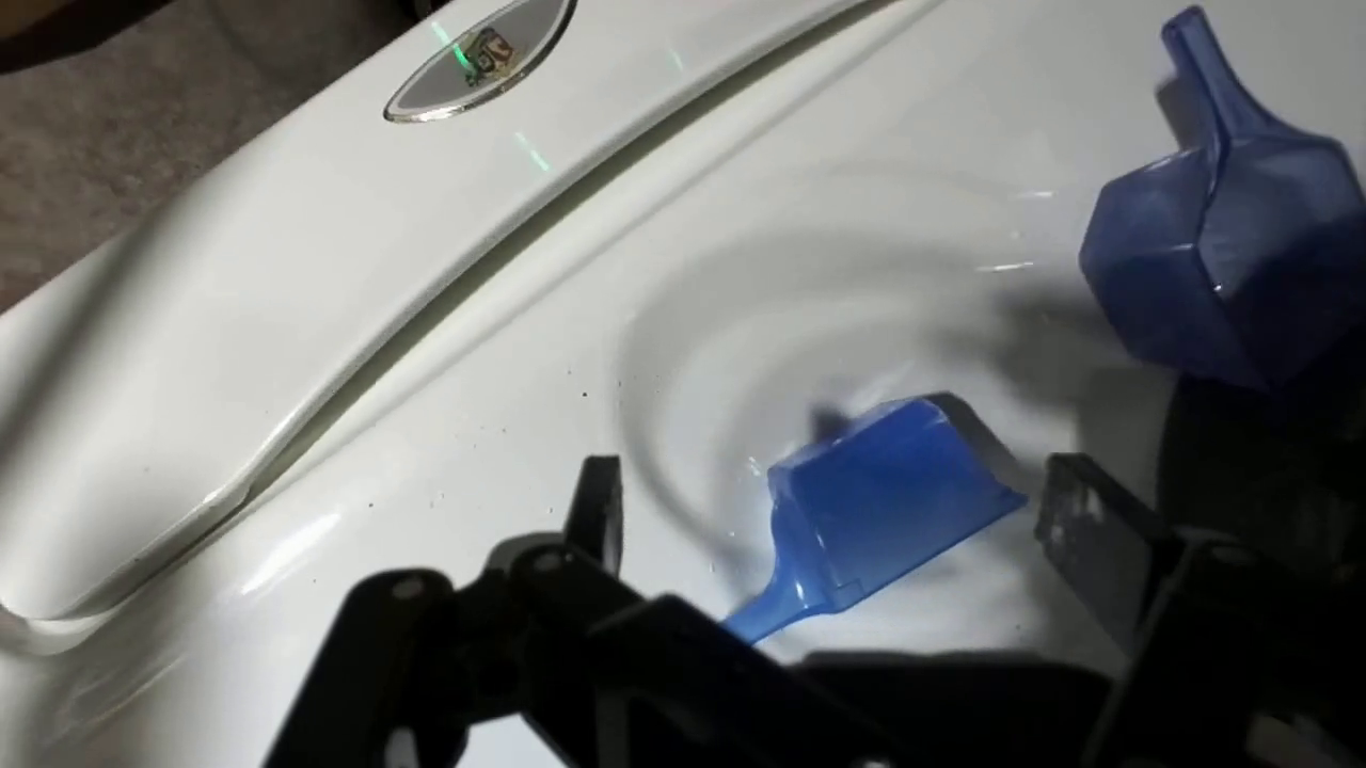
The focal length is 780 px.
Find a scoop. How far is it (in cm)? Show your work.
Position in the image: (884, 492)
Edge pixels: (807, 446), (888, 582)
Apparent size = √((888 - 807)² + (582 - 446)²) = 158 px
Physical size ≈ 5.2 cm
Depth = focal length · physical size / apparent size = 780 · 5.2 / 158 = 25.7 cm
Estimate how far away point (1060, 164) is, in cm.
31.1
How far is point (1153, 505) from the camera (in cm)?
32.6
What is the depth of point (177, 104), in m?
1.133
